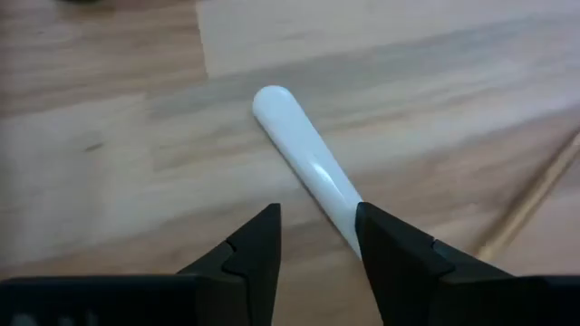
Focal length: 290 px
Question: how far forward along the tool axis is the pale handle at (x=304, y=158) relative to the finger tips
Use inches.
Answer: Roughly 0.5 inches.

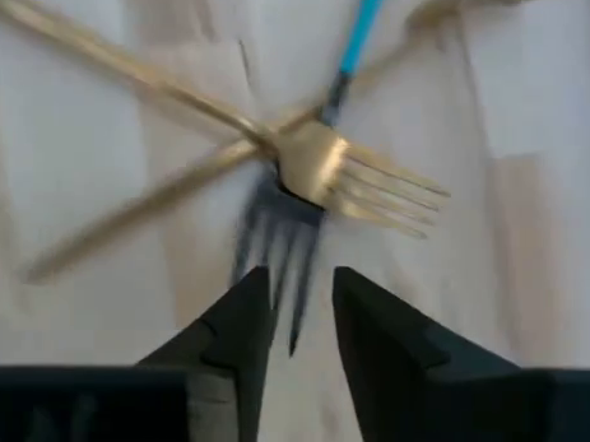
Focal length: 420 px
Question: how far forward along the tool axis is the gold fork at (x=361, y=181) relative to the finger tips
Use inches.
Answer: Roughly 2.2 inches.

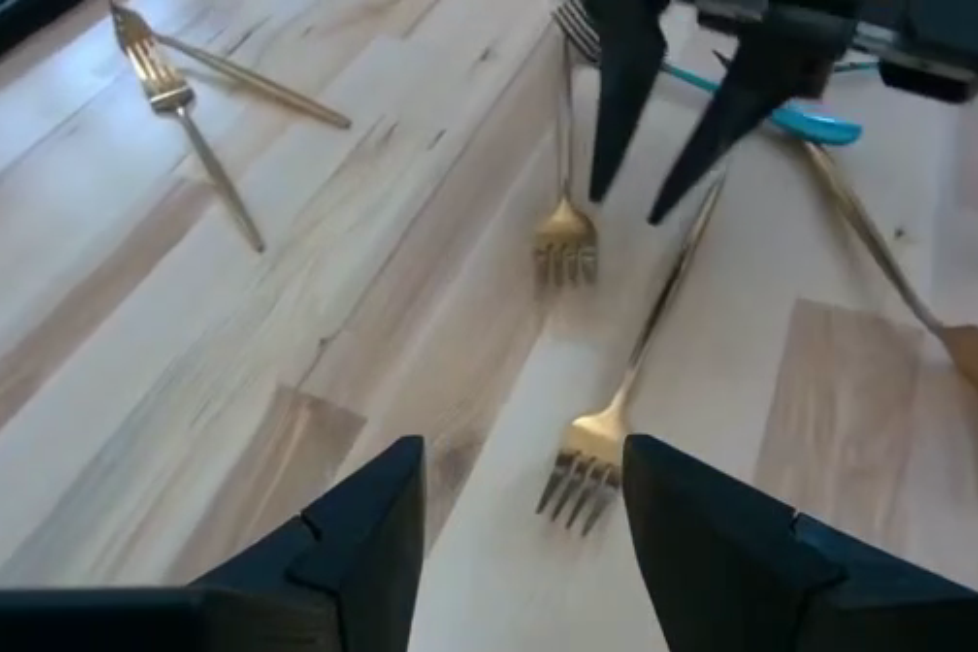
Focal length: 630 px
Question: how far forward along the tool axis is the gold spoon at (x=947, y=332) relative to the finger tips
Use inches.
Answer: Roughly 5.1 inches.

